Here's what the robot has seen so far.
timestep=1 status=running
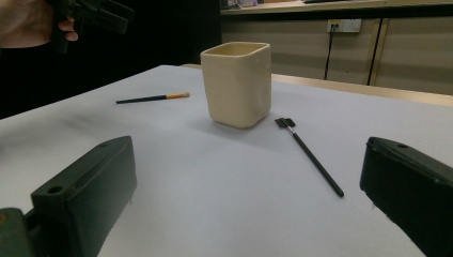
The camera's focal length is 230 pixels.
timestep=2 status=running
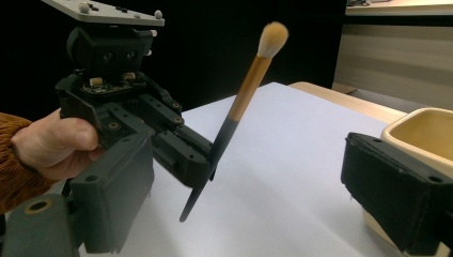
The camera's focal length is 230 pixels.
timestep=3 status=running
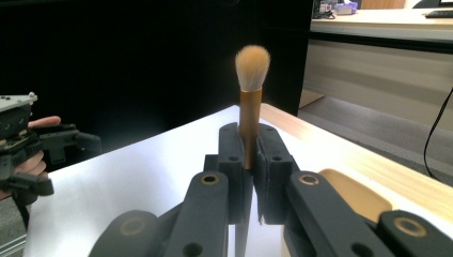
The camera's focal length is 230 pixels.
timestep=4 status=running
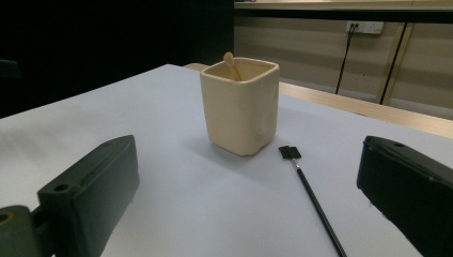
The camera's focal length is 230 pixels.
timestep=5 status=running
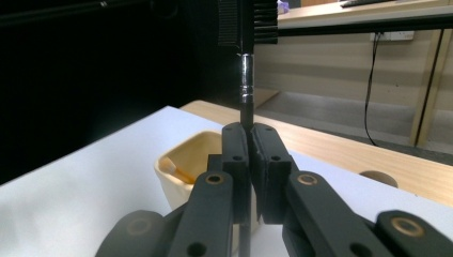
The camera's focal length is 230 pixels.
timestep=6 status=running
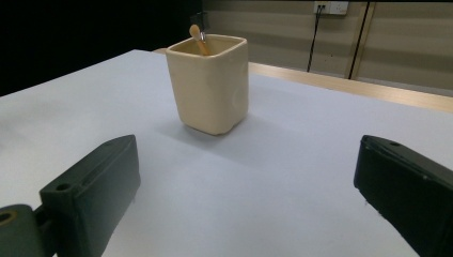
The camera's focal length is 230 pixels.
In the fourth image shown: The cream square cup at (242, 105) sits 27 cm from the camera.
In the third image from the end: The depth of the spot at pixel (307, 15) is 101 cm.
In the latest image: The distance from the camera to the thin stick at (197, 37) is 23 cm.
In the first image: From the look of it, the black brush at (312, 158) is 27 cm from the camera.
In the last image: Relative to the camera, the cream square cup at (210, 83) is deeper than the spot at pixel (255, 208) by 4 cm.
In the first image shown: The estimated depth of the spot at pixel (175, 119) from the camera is 41 cm.
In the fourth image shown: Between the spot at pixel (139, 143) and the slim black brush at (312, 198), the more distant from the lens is the spot at pixel (139, 143).
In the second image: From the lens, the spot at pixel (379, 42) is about 130 cm away.
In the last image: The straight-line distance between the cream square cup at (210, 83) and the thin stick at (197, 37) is 5 cm.
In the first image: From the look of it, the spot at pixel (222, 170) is 28 cm from the camera.
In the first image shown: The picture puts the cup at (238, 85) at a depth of 31 cm.
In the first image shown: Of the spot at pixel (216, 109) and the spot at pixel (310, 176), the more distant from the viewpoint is the spot at pixel (216, 109).
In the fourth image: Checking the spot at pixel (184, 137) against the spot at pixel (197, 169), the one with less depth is the spot at pixel (197, 169).
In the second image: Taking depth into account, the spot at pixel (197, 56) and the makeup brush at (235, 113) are 94 cm apart.
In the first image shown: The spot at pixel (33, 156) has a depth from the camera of 34 cm.
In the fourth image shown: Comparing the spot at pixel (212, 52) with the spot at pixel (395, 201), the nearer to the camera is the spot at pixel (395, 201).
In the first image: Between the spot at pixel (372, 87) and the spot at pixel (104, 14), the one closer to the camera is the spot at pixel (104, 14).
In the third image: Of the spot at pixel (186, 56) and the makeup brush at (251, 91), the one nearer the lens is the makeup brush at (251, 91).
